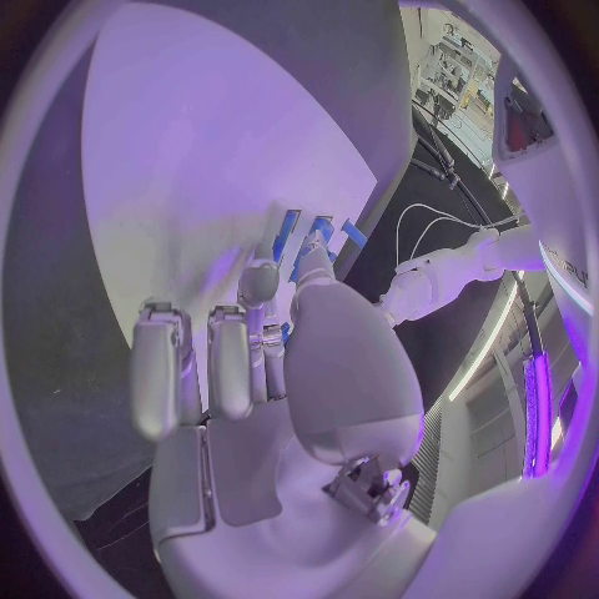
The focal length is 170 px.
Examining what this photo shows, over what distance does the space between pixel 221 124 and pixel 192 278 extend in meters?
0.074

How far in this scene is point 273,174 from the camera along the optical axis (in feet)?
0.329

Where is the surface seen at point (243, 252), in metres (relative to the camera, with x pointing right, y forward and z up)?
(-0.038, 0.125, 0.028)

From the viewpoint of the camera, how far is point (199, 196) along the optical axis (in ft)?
0.231

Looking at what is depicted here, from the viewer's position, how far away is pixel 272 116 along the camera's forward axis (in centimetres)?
7.2

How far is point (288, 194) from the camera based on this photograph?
0.124 m

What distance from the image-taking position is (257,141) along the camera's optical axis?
3.00 inches

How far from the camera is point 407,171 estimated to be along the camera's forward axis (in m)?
0.531

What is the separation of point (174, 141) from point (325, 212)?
17.4 cm

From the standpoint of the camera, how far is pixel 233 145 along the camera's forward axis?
0.223ft

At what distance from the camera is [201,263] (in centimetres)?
9.7

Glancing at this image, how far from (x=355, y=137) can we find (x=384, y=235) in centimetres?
58.7

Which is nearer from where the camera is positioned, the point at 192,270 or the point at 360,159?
the point at 192,270

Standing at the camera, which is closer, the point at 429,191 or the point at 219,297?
the point at 219,297

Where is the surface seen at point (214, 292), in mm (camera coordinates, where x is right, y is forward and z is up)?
(-62, 122, 4)

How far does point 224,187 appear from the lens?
7.9cm

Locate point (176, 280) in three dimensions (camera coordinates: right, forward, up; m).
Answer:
(-0.070, 0.087, 0.009)

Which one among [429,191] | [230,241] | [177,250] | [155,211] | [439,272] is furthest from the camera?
[429,191]

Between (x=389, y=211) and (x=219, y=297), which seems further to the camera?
(x=389, y=211)

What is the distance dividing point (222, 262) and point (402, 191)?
0.751m

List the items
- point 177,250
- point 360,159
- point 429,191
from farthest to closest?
1. point 429,191
2. point 360,159
3. point 177,250

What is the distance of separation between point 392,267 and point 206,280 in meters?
0.733

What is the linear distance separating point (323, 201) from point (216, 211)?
0.129 metres
